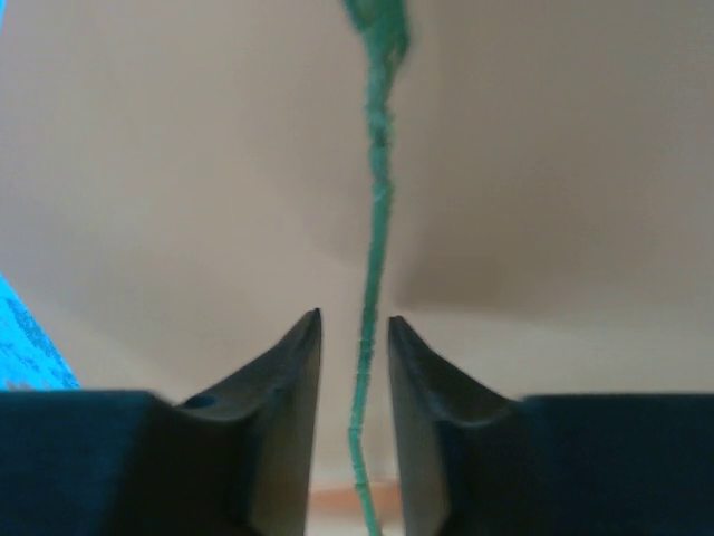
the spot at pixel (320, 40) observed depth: 131 millimetres.
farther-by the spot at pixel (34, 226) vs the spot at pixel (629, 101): 170 millimetres.
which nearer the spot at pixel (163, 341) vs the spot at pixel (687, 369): The spot at pixel (687, 369).
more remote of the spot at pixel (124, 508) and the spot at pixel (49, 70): The spot at pixel (49, 70).
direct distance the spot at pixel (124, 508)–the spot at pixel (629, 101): 120 millimetres.
